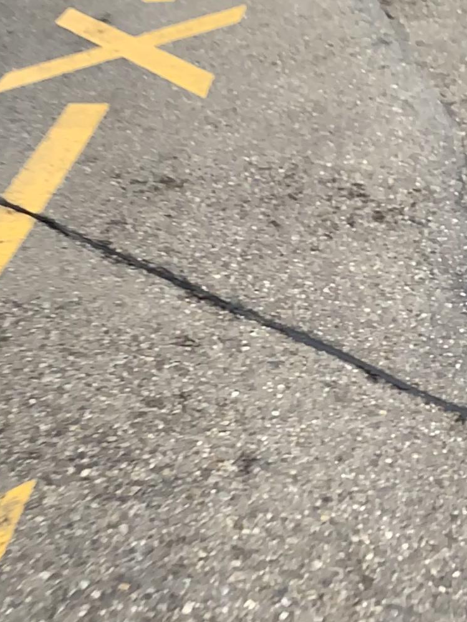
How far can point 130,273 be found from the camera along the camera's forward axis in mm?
2454

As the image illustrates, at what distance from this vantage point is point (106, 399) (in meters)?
2.03

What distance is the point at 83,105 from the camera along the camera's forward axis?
342 cm

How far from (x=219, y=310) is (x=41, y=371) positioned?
0.44 m

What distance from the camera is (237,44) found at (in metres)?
3.87

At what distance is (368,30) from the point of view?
3.96 meters

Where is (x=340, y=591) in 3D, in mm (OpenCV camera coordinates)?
(172, 451, 1593)

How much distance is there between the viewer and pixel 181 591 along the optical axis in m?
1.60

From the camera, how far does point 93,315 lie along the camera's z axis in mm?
2298

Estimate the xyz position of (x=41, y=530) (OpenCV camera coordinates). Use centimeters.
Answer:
(-34, 39, 172)

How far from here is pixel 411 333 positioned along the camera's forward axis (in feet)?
7.27

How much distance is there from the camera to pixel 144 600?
1585 mm

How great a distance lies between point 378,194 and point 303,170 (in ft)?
0.84

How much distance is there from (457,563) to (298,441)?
397 millimetres

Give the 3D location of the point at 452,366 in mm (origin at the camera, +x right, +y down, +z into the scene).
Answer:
(460, 118, 2103)
